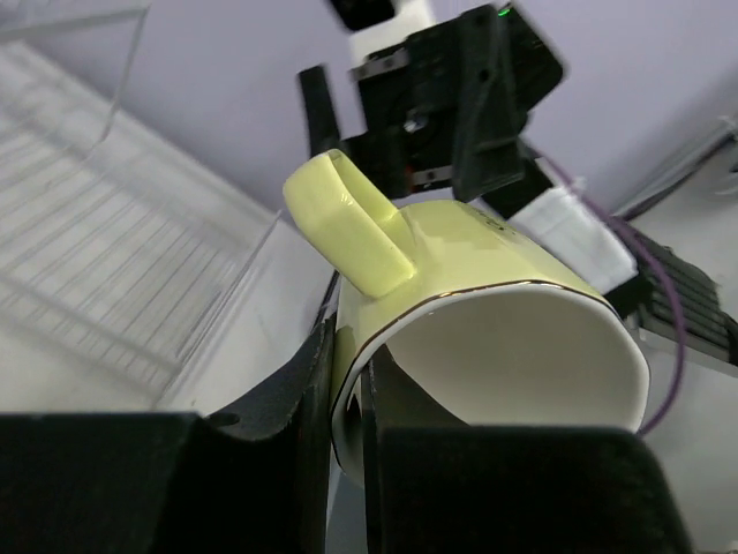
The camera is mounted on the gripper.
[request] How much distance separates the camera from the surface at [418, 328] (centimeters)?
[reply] 17 centimetres
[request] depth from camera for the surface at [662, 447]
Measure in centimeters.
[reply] 114 centimetres
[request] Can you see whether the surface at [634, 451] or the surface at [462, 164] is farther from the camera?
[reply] the surface at [462, 164]
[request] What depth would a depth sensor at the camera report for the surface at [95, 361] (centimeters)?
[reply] 46 centimetres
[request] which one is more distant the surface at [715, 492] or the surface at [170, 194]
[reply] the surface at [715, 492]
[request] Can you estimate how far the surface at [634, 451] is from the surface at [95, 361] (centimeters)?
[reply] 53 centimetres
